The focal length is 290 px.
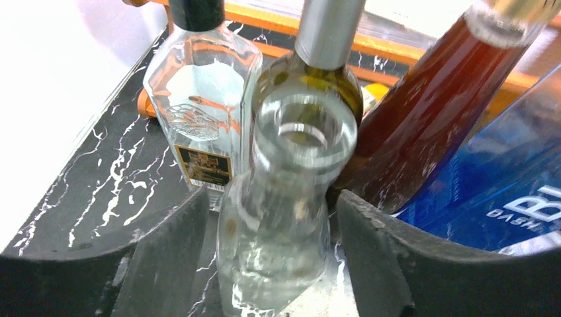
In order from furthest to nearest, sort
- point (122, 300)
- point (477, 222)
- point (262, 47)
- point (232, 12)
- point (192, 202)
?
point (262, 47), point (232, 12), point (477, 222), point (192, 202), point (122, 300)

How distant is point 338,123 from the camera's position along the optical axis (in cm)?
14.1

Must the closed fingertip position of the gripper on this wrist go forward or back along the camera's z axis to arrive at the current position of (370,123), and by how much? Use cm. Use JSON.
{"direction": "forward", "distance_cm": 4.4}

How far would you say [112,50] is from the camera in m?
0.413

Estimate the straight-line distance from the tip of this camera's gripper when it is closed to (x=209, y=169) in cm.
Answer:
10.2

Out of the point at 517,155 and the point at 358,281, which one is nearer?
the point at 358,281

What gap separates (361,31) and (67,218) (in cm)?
37.1

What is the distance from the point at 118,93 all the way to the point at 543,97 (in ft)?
1.507

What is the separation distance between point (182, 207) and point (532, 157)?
0.182 metres

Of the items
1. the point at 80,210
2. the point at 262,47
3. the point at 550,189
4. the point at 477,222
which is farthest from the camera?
the point at 262,47

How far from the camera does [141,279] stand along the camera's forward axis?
79 millimetres

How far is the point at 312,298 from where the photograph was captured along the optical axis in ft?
0.960

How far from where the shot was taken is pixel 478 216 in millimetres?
197

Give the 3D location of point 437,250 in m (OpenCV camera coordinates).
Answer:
(0.041, 0.022, 0.071)

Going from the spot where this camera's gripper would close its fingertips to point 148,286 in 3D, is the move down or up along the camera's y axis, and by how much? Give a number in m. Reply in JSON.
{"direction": "down", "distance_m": 0.019}

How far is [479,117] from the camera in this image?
158mm

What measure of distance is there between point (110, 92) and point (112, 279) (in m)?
0.422

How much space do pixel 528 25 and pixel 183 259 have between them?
0.168 metres

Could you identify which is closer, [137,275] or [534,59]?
[137,275]

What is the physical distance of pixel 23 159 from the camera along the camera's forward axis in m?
0.316

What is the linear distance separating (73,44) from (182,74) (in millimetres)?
278

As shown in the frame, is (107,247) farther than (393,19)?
No

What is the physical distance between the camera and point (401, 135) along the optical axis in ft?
0.574

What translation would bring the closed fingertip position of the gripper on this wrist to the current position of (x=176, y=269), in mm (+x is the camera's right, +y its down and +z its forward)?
(-35, 23, -43)

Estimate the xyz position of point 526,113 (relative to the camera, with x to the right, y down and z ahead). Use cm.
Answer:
(14.7, -2.8, 16.5)

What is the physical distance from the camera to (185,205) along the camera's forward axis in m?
0.118

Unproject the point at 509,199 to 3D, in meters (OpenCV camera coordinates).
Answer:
(0.145, 0.024, 0.174)
